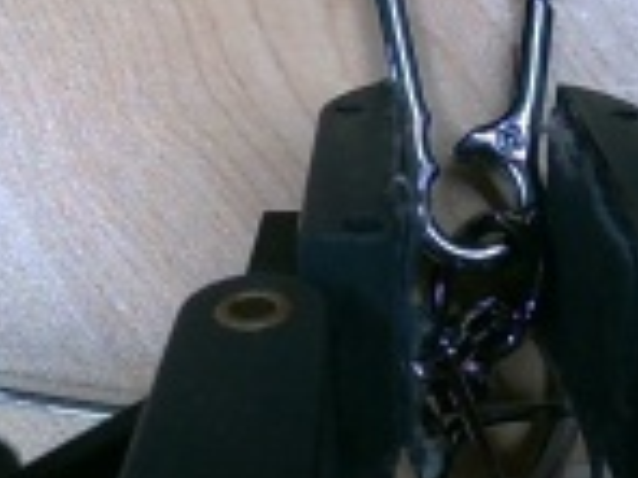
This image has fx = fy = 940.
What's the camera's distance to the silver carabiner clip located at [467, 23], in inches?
The depth is 4.5 in.

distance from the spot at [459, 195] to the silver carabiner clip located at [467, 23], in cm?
About 2.8 cm.

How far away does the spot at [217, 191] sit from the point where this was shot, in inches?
Looks like 4.5 in.

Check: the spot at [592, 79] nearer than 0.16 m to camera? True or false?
true

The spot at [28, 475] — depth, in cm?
6.6 cm, roughly.

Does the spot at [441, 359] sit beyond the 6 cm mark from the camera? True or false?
true

